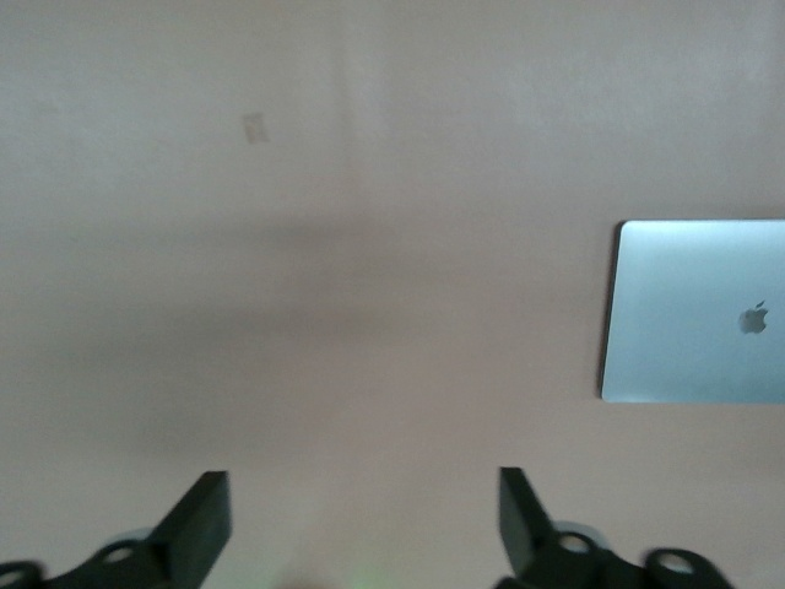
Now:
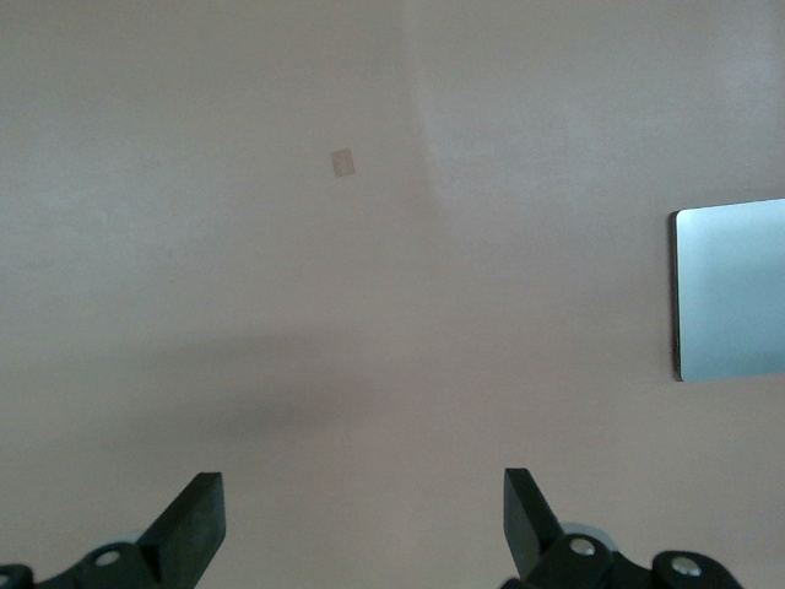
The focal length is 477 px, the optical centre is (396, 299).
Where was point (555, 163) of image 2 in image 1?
[493, 152]
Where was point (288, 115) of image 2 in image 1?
[196, 67]
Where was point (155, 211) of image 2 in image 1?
[52, 161]
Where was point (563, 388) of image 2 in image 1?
[477, 391]
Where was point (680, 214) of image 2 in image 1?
[627, 224]
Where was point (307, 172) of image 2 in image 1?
[216, 135]
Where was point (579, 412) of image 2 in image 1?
[491, 417]
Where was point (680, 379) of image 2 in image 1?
[600, 397]
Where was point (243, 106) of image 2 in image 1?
[145, 50]
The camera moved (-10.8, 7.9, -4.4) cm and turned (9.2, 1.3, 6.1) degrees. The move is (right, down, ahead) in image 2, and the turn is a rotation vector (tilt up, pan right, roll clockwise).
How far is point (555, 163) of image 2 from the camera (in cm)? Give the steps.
Same point in image 1: (493, 152)
Lens distortion: small
With the camera's turn undone = (493, 152) rotated by (-9.2, -1.3, -6.1) degrees = (467, 224)
Parallax in x = 467 - 555 = -88 px
Pixels from centre = 467 - 396 = 71 px
Depth = (focal length * move right - pixels from centre * move ahead) / parallax = (477 * (-10.8) - 71 * (-4.4)) / (-88) = (-5151.6 - (-312.4)) / (-88) = -4839.2 / (-88) = 55.0 cm
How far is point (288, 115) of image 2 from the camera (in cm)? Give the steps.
Same point in image 1: (196, 67)
Lens distortion: small
With the camera's turn undone = (196, 67) rotated by (-9.2, -1.3, -6.1) degrees = (177, 175)
Parallax in x = 177 - 288 = -111 px
Pixels from centre = 177 - 396 = -219 px
Depth = (focal length * move right - pixels from centre * move ahead) / parallax = (477 * (-10.8) - (-219) * (-4.4)) / (-111) = (-5151.6 - 963.6) / (-111) = -6115.2 / (-111) = 55.1 cm
